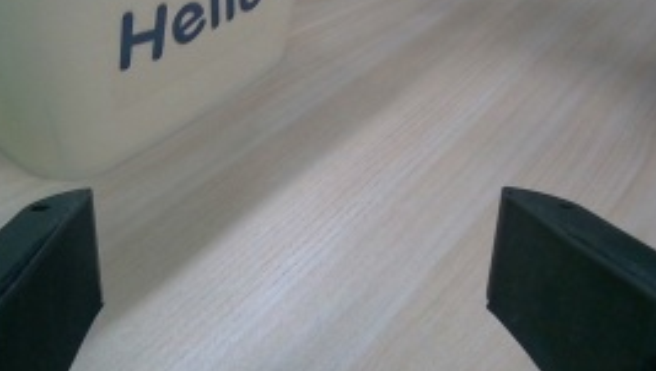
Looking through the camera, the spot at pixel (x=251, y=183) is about 19.9cm away.
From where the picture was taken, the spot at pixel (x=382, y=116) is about 23.8cm away.
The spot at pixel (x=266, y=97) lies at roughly 23.5cm from the camera.
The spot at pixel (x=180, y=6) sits 17.0cm from the camera.
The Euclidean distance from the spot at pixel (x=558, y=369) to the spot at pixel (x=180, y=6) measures 14.7cm.
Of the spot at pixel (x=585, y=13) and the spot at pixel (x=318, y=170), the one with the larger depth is the spot at pixel (x=585, y=13).
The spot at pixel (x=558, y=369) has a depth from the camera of 8.5cm.
